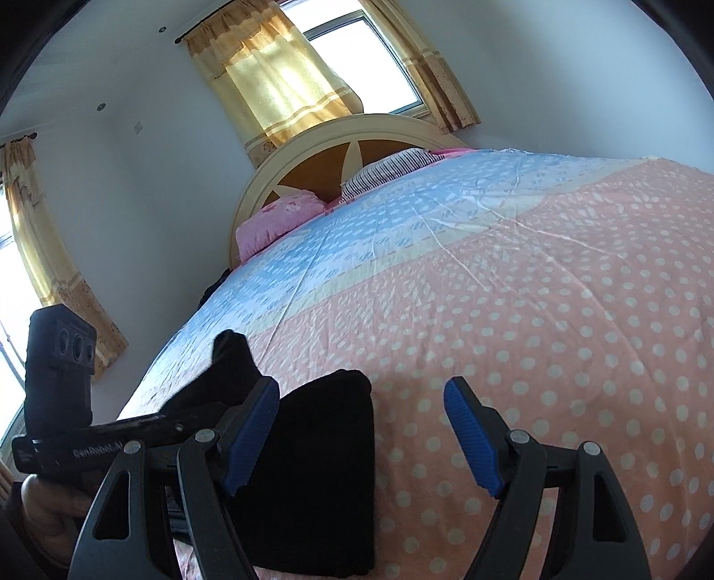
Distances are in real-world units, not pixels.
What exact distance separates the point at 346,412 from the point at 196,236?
7.732 feet

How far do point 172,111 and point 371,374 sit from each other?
8.504ft

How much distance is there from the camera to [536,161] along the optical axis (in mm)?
570

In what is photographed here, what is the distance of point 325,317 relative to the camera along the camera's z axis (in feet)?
1.311

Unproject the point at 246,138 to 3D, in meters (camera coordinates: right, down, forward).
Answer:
(-0.815, -1.234, 1.587)

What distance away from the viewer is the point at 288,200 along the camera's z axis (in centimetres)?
151.7

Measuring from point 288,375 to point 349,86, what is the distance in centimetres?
201.7

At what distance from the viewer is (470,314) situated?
0.752 feet

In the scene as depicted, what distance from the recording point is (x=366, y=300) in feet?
1.237

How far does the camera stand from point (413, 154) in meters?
1.401

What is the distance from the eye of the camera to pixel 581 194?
0.949ft

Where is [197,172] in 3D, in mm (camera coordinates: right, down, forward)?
(-1295, -1088, 1720)

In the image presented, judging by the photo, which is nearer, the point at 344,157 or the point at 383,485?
the point at 383,485

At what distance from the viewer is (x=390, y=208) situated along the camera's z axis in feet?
2.629

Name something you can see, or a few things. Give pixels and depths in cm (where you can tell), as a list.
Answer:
- striped pillow (388,170): 141.7 cm
- pink pillow (276,218): 146.6 cm
- curved headboard (338,147): 163.1 cm
- pants (321,482)

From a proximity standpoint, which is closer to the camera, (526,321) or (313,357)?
(526,321)

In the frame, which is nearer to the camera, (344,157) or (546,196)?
(546,196)

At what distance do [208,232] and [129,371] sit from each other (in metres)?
1.271
